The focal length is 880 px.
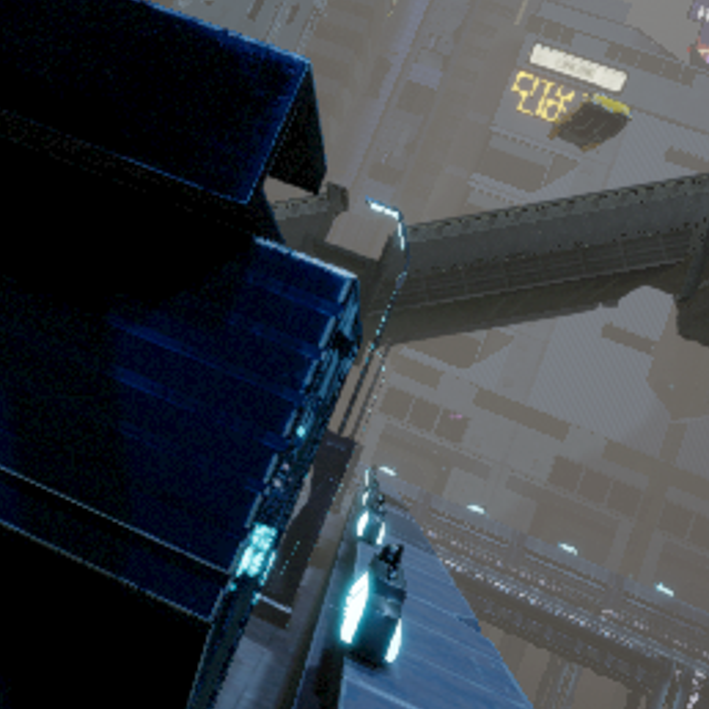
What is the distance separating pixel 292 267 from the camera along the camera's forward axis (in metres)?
2.53

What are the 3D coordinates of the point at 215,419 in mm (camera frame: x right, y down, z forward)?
(-398, 169, 2497)

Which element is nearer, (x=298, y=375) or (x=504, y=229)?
(x=298, y=375)

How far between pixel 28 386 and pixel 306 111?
44.6 inches

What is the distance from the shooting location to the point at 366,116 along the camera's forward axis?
2998 inches

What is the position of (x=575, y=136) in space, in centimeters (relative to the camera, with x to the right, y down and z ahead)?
(788, -800, 3150)

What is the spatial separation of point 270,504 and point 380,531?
8186 millimetres

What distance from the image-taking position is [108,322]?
2.53m

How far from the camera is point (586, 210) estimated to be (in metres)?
16.6

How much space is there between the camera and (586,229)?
54.6 feet

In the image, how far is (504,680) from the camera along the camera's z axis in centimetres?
611

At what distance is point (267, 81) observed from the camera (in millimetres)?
2290

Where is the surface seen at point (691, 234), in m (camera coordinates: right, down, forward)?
(6.15, -2.30, 16.50)

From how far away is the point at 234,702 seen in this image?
32.5ft

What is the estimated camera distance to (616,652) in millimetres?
40231

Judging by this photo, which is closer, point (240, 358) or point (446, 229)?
point (240, 358)

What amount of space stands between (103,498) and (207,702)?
4.27 ft

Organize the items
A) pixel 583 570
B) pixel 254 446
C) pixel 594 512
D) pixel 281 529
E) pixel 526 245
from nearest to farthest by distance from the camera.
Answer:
pixel 254 446
pixel 281 529
pixel 526 245
pixel 583 570
pixel 594 512

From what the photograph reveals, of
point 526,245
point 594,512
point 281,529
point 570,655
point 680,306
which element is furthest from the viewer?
point 594,512

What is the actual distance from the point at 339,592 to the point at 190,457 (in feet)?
22.1

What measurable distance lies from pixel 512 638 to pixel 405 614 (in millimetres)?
66085

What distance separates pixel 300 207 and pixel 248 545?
47.9 ft

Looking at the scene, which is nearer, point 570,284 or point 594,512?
point 570,284
